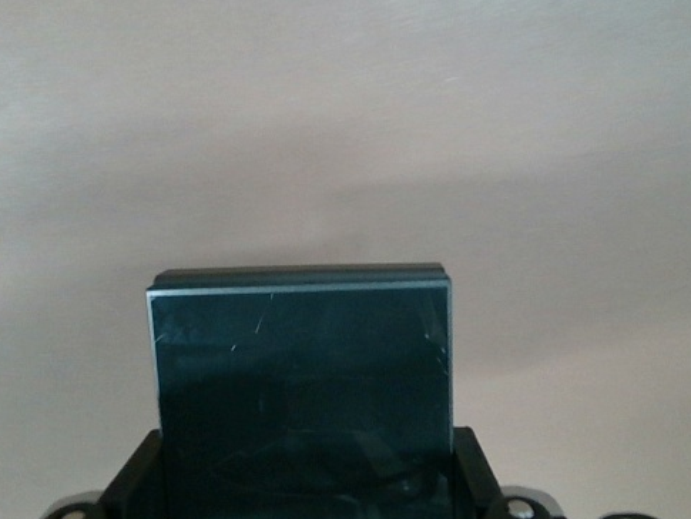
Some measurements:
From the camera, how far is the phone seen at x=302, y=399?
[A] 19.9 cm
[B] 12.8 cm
B
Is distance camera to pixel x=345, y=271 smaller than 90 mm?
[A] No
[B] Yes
A
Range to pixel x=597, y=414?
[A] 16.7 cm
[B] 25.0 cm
B
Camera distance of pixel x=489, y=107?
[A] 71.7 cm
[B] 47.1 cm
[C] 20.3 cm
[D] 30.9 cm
C
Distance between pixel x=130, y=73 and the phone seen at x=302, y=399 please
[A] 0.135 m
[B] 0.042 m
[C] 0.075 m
A
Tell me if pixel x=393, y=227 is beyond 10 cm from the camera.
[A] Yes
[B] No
A
